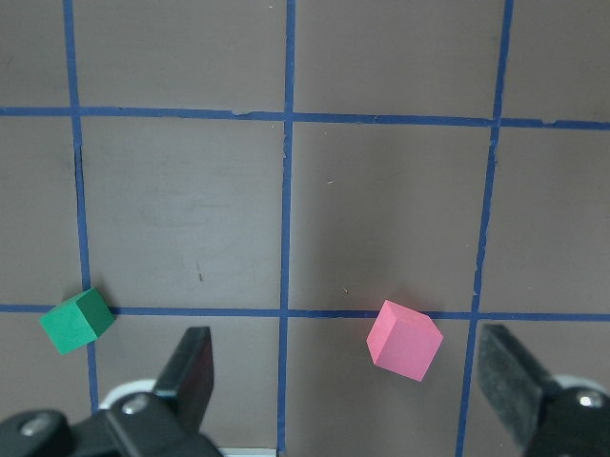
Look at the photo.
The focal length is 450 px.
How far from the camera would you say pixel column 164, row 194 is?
~51.7 centimeters
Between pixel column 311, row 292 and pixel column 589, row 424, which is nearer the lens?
pixel column 589, row 424
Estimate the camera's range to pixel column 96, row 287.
~53.6 centimeters
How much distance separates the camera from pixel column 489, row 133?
~51.5 centimeters
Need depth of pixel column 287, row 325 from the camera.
~55.3 centimeters
